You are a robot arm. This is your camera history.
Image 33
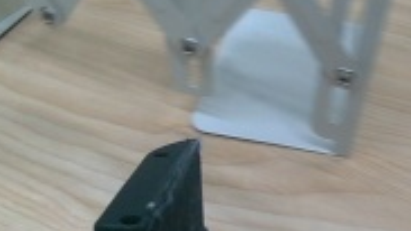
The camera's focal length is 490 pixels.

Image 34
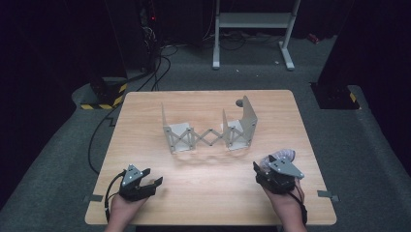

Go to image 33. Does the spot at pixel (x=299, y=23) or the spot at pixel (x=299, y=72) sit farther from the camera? The spot at pixel (x=299, y=72), by depth.
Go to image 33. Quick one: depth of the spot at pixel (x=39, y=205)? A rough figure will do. That's 23 cm.
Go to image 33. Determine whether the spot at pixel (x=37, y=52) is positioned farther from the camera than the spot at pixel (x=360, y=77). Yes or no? Yes.
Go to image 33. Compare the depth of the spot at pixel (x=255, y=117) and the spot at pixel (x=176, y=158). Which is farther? That would be the spot at pixel (x=255, y=117).
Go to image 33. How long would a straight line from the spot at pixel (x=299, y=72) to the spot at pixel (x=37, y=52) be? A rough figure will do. I get 16 cm.
